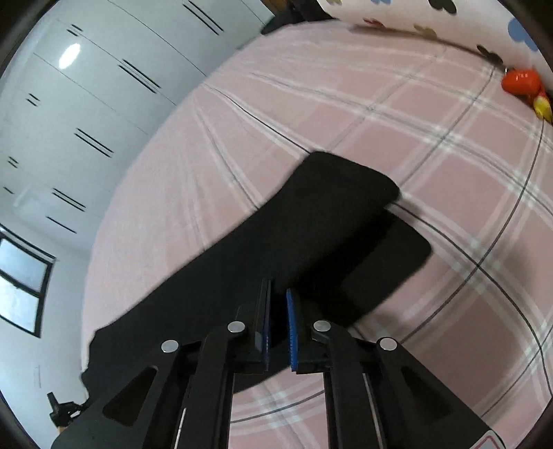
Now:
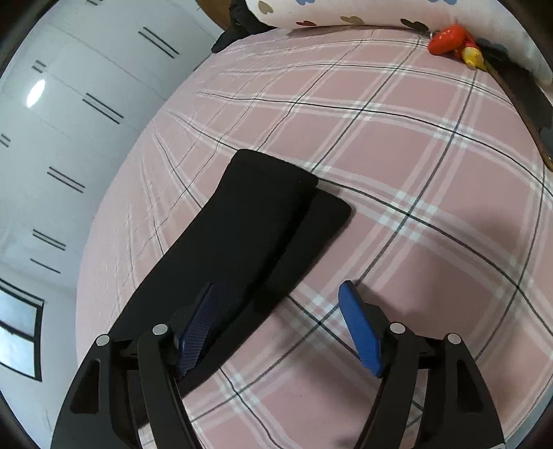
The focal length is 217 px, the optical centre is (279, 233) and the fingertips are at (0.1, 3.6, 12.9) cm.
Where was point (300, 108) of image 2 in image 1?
[376, 118]
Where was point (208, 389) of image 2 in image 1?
[242, 400]
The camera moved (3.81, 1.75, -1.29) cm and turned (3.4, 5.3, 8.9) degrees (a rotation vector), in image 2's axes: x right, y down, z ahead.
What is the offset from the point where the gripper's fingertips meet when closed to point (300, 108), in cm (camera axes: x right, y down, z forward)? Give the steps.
Same point in image 1: (376, 118)
Lens distortion: too large to triangulate
Estimated depth ≈ 20.2 cm
Right of the camera ≈ 2.2 cm
Down from the camera ≈ -13.2 cm
Offset = (right, down, depth) - fingertips = (2.2, -13.2, 20.2) - (0.1, 3.6, 12.9) = (2.1, -16.8, 7.3) cm
Between the fingers? no
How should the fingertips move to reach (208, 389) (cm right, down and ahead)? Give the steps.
Same point in image 1: (242, 400)
Lens distortion: too large to triangulate
Estimated depth ≈ 13.5 cm
Right of the camera ≈ -5.8 cm
Down from the camera ≈ 12.7 cm
Offset = (right, down, depth) - fingertips = (-5.8, 12.7, 13.5) - (0.1, 3.6, 12.9) = (-5.9, 9.1, 0.6) cm
Between the fingers? no
